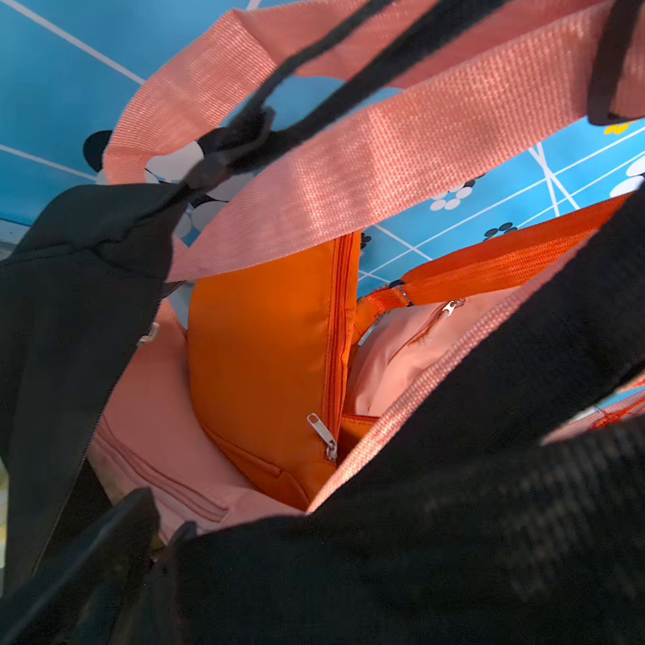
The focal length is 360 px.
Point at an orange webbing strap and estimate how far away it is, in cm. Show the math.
Position in the image: (500, 263)
Endpoints: (481, 242), (498, 289)
Size in pixels = √((498 - 481)² + (289 - 242)²) = 50 px
Physical size ≈ 3.7 cm
Distance = focal length · physical size / size in pixels = 360 · 3.7 / 50 = 26.6 cm
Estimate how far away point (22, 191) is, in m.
0.33
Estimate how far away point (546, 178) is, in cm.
47.9
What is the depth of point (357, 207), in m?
0.14
